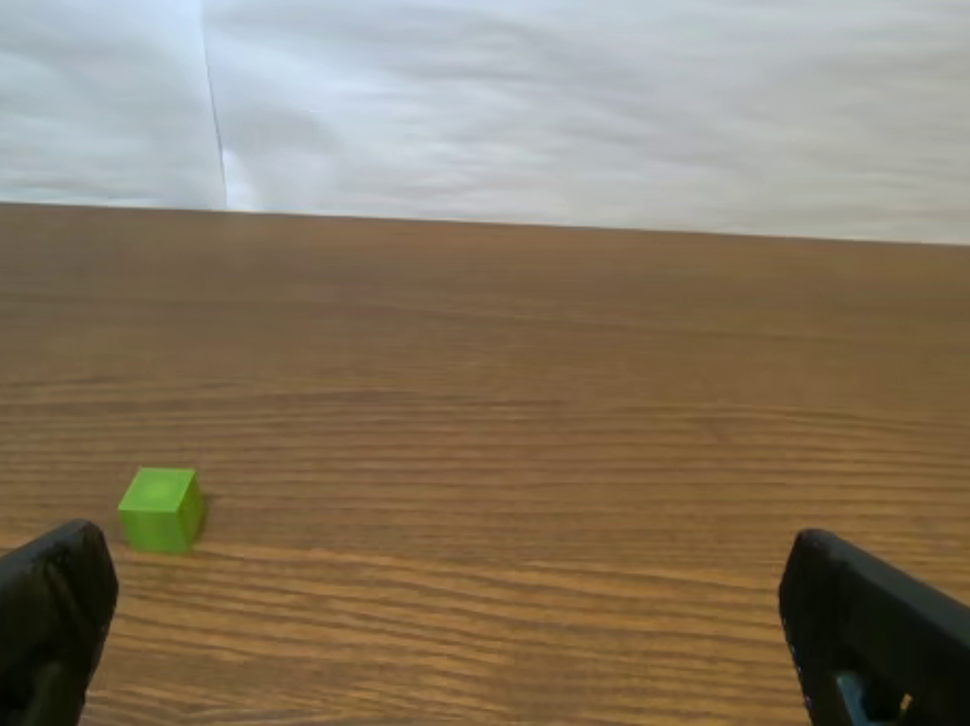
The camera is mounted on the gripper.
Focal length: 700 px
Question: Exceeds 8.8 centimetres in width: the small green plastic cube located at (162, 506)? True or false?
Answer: false

